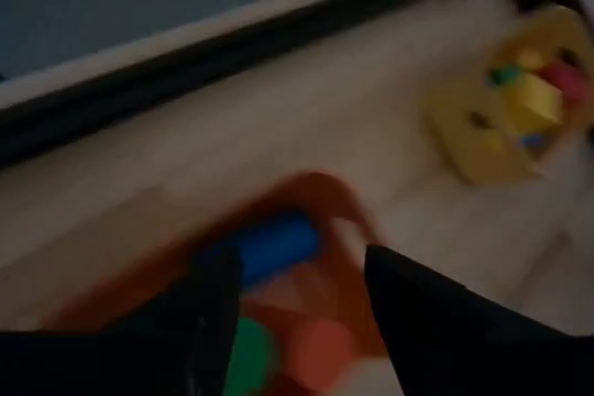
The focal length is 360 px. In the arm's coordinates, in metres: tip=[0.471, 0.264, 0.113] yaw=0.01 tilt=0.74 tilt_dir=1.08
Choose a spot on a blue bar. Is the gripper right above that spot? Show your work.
Blue bar: at (276, 244)
Where the gripper would land: (223, 282)
Error right in the picture ≈ 0.018 m
Error up in the picture ≈ 0.018 m
Picture right, in the arm's axes = (cos(yaw), sin(yaw)) = (cos(0.01), sin(0.01)) = (1.000, 0.010)
Picture up, in the arm's axes = (-sin(yaw), cos(yaw)) = (-0.010, 1.000)
Move = error right * picture right + error up * picture up = 0.018 * (1.000, 0.010) + 0.018 * (-0.010, 1.000) = (0.018, 0.018) m
Target = tip + move = (0.471, 0.264) + (0.018, 0.018) = (0.489, 0.282) m
Length of the move = sqrt(0.018^2 + 0.018^2) = 0.025 m
Lined up (within 0.02 m)? 0.025 >= 0.02, so no
